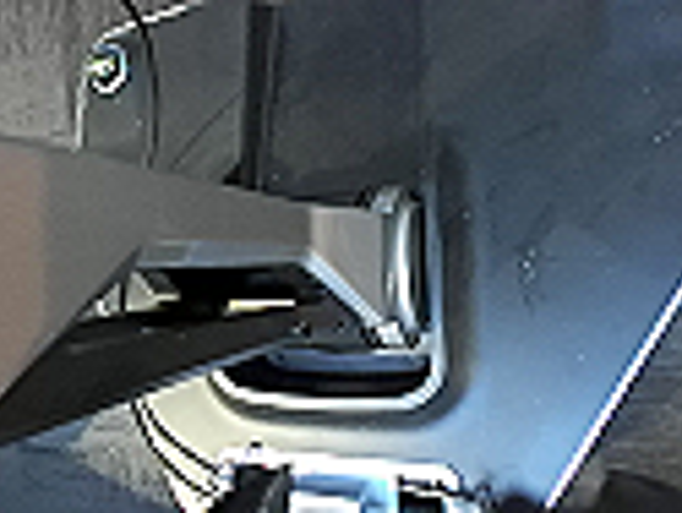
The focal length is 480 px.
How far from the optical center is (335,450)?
0.404m

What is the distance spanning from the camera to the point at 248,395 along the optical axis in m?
0.413

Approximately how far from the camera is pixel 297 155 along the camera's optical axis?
19.18 inches

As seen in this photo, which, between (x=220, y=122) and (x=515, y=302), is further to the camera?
(x=220, y=122)

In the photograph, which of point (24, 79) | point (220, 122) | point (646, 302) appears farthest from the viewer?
point (24, 79)

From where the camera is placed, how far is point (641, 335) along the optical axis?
330 mm

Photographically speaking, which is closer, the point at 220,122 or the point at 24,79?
the point at 220,122

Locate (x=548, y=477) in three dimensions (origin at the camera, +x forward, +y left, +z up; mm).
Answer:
(345, -154, -165)

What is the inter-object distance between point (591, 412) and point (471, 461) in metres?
0.097

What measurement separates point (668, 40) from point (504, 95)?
0.401ft

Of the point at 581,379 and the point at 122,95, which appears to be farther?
the point at 122,95

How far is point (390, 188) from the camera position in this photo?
0.349 m

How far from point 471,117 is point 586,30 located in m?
0.109

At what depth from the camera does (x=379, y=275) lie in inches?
12.55

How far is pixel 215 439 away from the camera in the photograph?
45.0cm

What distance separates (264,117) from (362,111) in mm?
108

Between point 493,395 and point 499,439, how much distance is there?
33mm

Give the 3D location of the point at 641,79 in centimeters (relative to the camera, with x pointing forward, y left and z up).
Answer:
(35.1, -22.8, 13.5)

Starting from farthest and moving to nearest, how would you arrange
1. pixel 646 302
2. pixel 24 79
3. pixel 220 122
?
pixel 24 79 → pixel 220 122 → pixel 646 302

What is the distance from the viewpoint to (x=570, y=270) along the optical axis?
0.353 m

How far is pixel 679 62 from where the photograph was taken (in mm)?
342

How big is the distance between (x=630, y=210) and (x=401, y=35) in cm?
27.4

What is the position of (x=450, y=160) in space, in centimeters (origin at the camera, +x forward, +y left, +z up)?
(39.8, -9.2, 8.0)
